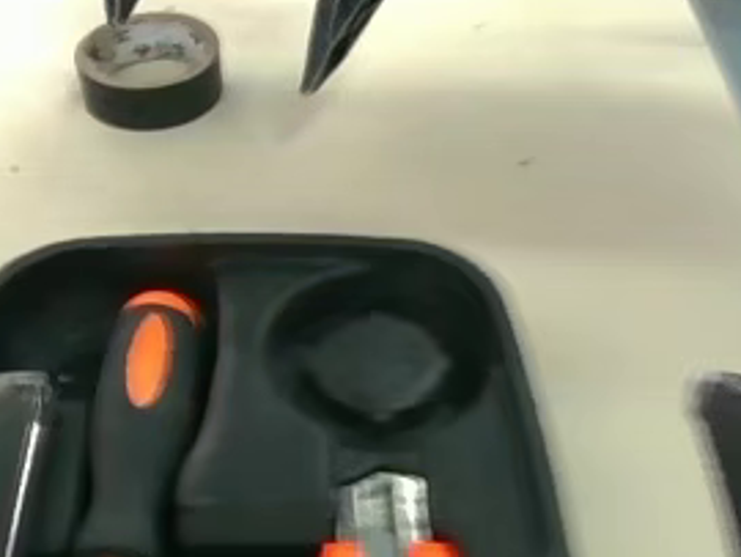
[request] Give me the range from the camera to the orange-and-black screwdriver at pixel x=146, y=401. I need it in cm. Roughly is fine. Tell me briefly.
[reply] Close to 26 cm.
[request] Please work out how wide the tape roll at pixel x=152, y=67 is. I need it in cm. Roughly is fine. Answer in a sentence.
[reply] I'd put it at 5 cm.
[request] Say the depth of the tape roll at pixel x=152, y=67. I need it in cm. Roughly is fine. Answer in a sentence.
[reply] It's about 38 cm away.
